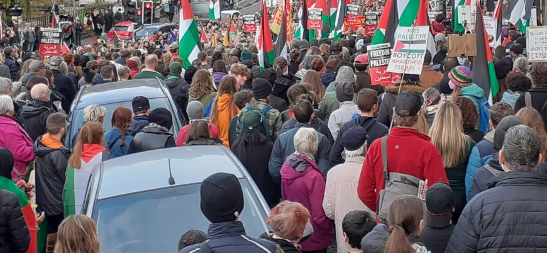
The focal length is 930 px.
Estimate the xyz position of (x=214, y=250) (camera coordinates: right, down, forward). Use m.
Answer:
(-0.28, 0.60, 4.53)

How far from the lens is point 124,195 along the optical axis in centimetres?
612

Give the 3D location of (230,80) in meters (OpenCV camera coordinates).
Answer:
(-0.45, -0.48, 9.69)

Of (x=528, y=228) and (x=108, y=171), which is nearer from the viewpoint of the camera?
(x=528, y=228)

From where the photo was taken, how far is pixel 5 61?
1586 centimetres

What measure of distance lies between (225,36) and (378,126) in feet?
63.4

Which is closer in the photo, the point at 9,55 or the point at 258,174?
the point at 258,174

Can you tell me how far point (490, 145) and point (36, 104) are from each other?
5592 millimetres

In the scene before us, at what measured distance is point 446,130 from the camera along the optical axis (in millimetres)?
6966

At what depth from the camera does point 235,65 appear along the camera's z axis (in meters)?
11.0

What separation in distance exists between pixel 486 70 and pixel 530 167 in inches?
191

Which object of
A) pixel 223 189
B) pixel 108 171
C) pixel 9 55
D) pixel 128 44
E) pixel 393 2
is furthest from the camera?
pixel 128 44

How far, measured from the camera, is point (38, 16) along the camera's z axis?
4800 centimetres

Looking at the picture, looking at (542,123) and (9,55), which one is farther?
(9,55)

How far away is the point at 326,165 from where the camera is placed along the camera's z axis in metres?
8.03

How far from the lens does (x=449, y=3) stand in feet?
149

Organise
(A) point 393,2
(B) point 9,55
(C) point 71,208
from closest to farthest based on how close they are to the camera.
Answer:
(C) point 71,208 < (A) point 393,2 < (B) point 9,55

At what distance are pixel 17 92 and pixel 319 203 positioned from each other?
5765mm

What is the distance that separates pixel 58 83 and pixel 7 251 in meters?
7.20

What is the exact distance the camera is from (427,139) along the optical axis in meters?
6.52

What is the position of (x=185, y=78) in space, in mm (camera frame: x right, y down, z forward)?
(-1254, -679, 13271)

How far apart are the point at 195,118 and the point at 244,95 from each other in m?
0.54

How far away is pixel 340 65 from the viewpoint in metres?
12.0
